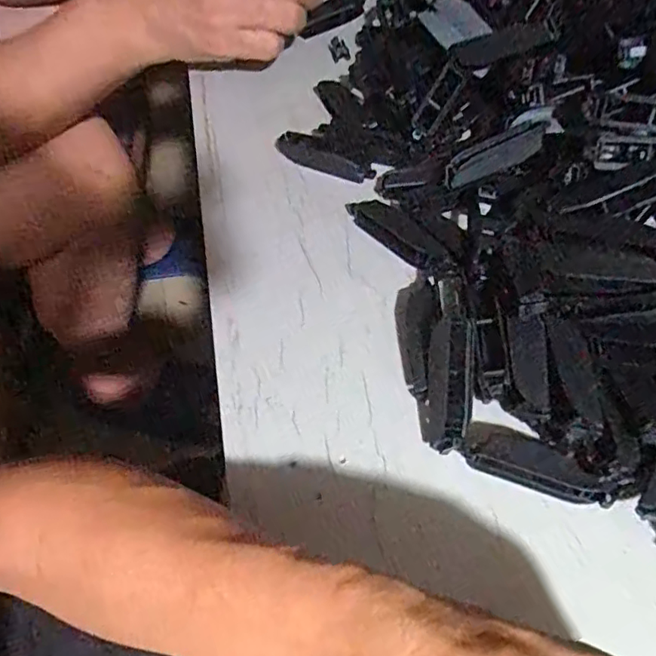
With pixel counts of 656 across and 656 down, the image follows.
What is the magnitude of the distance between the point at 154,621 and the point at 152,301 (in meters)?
0.877

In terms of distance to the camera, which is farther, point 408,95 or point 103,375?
point 103,375

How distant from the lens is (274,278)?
1.259 feet

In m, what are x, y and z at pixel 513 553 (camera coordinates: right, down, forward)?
(0.090, 0.110, 0.286)

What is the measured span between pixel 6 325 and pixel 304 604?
24.03 inches

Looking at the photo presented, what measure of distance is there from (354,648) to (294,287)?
229 mm

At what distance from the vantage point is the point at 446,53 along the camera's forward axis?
0.412 metres

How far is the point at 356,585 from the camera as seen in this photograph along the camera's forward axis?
7.97 inches

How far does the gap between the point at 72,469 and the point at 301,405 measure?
12.5 cm

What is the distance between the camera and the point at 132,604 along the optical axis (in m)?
0.243

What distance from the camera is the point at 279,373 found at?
0.348 meters

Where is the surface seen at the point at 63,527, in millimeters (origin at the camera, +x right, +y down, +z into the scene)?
(-113, 85, 250)

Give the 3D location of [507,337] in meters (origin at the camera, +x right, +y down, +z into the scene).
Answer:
(0.093, 0.005, 0.305)

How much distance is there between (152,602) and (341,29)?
0.462 metres

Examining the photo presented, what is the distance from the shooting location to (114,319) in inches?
28.72

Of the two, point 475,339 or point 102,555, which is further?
point 475,339

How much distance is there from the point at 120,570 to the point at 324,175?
0.977 feet

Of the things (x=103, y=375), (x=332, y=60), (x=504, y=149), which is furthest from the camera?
(x=103, y=375)

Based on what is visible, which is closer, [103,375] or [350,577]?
[350,577]

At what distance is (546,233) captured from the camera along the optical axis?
1.074 ft

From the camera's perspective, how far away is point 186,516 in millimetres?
247

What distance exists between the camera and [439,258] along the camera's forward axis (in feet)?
1.187

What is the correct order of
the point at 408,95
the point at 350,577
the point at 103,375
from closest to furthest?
the point at 350,577 → the point at 408,95 → the point at 103,375
